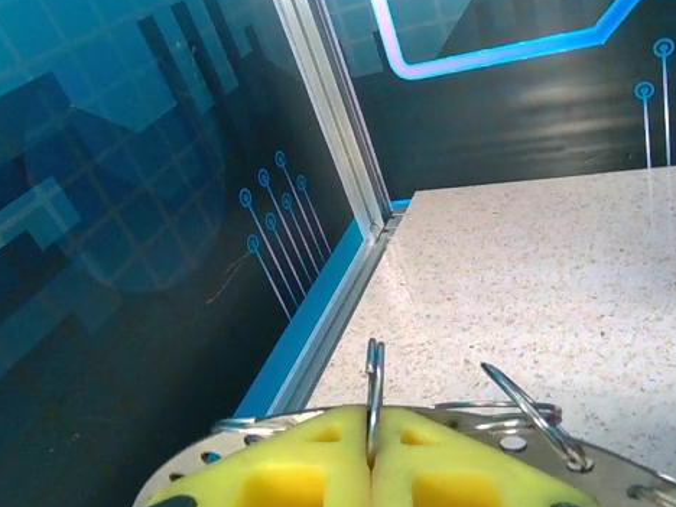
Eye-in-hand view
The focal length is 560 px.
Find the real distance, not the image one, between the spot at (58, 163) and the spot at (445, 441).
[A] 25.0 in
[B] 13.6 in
[B] 13.6 in
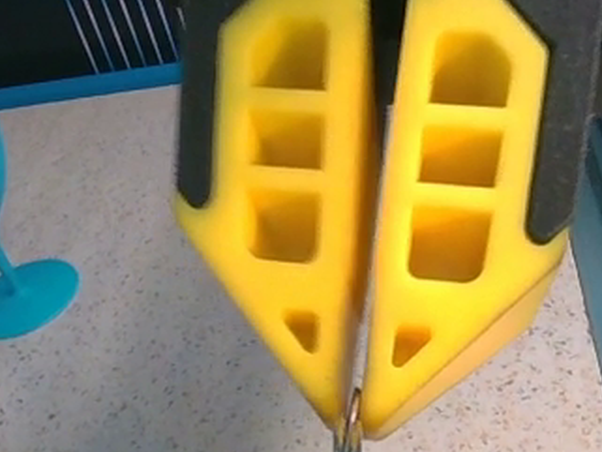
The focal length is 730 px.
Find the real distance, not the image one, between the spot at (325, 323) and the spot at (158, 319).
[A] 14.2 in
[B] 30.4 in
[A] 14.2 in
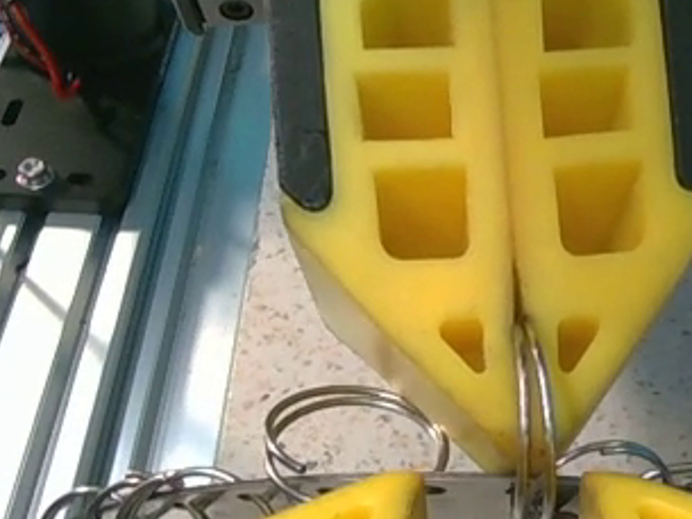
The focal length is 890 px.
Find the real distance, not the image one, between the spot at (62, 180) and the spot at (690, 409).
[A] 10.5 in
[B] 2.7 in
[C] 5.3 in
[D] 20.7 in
[A] 10.5 in
